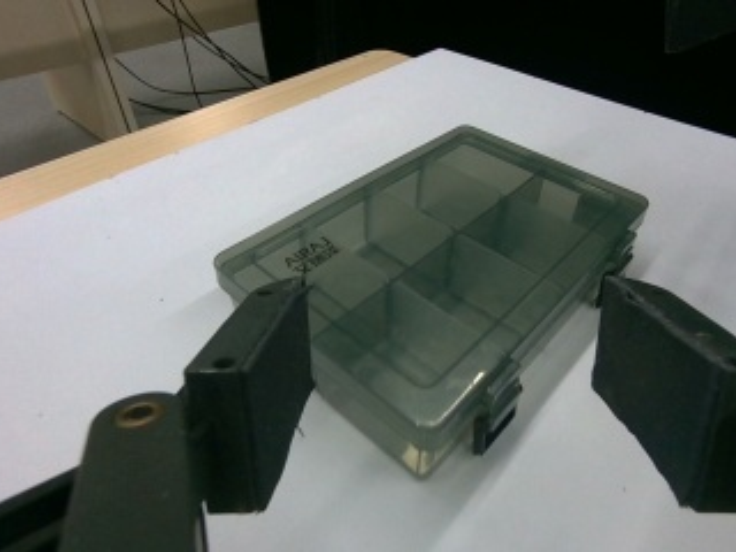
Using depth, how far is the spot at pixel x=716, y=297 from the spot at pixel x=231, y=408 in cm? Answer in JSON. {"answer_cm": 30.2}
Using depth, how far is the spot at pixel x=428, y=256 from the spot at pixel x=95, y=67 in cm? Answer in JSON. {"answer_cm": 157.2}
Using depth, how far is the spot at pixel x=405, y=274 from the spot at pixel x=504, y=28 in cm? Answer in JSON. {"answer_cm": 93.4}
